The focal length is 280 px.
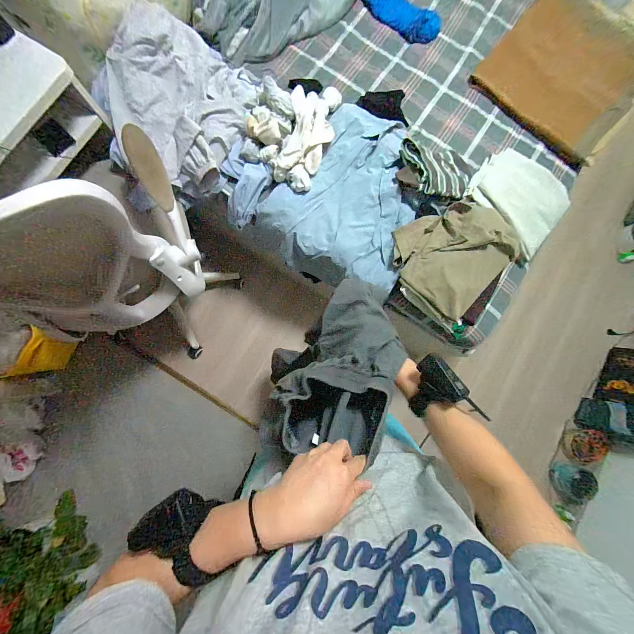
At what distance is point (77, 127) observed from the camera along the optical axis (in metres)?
0.78

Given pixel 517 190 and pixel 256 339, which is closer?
pixel 517 190

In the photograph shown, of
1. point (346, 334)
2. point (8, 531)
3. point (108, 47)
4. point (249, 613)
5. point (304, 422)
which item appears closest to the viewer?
point (249, 613)

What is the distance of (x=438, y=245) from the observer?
31.11 inches

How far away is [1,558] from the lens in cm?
104.3

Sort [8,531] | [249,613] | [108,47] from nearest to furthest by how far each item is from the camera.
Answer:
[249,613]
[108,47]
[8,531]

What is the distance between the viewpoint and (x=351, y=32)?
101.4cm

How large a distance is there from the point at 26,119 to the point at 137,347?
34.48 inches

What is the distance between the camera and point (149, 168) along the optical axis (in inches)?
27.08

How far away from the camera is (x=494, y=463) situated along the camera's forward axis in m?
0.34

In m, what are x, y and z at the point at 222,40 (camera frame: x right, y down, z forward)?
(-0.313, -0.911, 0.925)

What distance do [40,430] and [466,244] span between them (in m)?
1.76

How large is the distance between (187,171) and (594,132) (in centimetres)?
131.0

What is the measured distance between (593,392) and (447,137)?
138.5 cm

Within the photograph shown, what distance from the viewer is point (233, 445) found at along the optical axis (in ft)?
4.22

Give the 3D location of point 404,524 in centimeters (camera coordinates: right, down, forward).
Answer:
(9.4, 22.3, 30.1)

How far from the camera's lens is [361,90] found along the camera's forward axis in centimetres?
97.4

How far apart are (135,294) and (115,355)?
65.2 centimetres

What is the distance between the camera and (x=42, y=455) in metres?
1.18

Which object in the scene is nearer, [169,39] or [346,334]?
[346,334]

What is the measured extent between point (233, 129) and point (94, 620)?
1.05 meters

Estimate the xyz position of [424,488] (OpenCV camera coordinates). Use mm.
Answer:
(135, 215, 353)

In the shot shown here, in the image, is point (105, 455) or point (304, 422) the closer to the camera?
point (304, 422)
